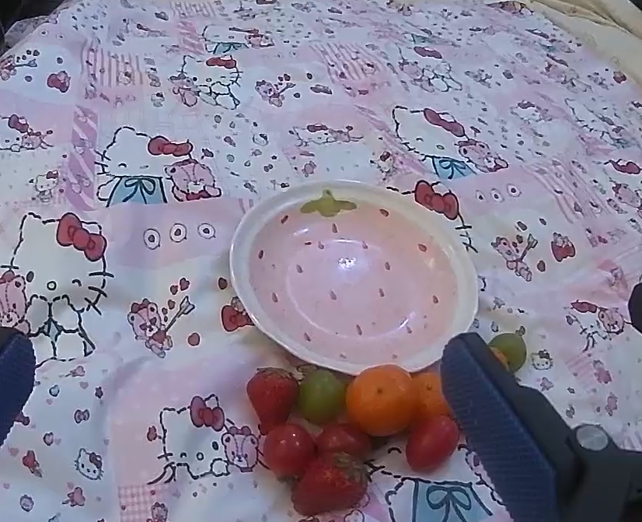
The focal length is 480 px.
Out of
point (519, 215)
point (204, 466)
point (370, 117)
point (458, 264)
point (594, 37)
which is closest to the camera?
point (204, 466)

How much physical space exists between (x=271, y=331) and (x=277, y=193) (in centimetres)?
14.1

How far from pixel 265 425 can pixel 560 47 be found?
936 millimetres

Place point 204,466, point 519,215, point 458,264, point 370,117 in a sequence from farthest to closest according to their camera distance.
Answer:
1. point 370,117
2. point 519,215
3. point 458,264
4. point 204,466

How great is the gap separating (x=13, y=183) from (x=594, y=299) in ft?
1.733

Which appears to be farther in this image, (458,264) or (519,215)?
(519,215)

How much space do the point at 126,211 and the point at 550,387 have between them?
14.35 inches

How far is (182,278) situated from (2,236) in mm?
149

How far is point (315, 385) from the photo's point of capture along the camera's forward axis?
0.294 meters

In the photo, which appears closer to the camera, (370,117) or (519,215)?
(519,215)

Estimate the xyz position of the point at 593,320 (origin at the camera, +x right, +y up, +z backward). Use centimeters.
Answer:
(23.5, -5.7, -36.1)

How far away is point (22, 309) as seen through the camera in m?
0.288

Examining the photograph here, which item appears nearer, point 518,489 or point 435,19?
point 518,489

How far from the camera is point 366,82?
60.6 cm

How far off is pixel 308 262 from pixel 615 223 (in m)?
0.347

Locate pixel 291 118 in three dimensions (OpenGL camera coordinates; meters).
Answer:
(-0.033, 0.166, -0.542)

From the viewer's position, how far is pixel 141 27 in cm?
65.2

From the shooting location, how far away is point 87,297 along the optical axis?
0.317 meters

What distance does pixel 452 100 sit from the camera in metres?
0.602

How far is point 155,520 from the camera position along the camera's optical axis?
22.7cm

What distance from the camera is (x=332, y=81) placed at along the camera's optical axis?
1.972 feet

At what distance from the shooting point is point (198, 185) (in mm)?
401

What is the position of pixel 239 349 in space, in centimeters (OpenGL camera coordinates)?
(-5.4, -6.0, -31.7)
